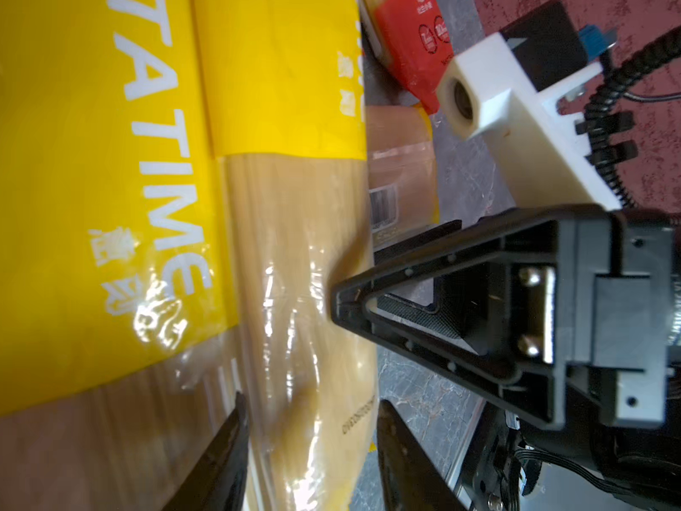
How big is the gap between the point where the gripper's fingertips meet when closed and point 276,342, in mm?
26

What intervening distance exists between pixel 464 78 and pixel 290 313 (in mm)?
116

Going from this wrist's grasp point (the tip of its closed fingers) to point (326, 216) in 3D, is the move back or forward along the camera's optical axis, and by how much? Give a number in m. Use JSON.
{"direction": "forward", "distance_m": 0.019}

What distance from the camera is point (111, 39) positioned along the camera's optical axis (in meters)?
0.07

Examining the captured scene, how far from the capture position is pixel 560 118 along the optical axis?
0.403 ft

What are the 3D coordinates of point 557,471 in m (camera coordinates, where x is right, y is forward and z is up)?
(0.254, 0.369, -0.239)

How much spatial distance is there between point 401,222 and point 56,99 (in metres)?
0.17

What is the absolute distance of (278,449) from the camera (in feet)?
0.34

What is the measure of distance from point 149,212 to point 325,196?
0.06 m

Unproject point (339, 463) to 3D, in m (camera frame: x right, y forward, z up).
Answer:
(-0.001, 0.119, -0.080)

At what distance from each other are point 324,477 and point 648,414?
0.11 meters

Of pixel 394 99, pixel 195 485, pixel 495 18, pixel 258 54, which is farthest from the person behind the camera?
pixel 495 18

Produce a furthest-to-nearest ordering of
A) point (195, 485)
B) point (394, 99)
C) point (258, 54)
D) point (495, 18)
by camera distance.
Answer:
point (495, 18) → point (394, 99) → point (258, 54) → point (195, 485)

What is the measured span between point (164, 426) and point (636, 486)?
0.28 m

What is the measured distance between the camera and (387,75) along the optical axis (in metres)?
0.23

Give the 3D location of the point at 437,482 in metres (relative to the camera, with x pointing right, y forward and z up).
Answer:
(0.021, 0.065, -0.046)

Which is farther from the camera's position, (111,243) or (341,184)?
(341,184)

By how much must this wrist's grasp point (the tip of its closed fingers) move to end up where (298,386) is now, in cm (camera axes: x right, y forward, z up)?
(-0.6, 1.1, 0.5)

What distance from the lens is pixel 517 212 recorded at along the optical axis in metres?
0.11

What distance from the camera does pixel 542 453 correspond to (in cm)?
27.2

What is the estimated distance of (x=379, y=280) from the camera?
0.11 m

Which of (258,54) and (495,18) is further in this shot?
(495,18)

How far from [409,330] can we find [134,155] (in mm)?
104

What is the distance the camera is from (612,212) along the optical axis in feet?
0.32

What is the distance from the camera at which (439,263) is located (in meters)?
0.11

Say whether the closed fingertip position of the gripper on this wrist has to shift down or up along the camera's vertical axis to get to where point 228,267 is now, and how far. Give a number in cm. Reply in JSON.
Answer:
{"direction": "up", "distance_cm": 4.6}

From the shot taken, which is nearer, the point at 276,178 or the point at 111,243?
the point at 111,243
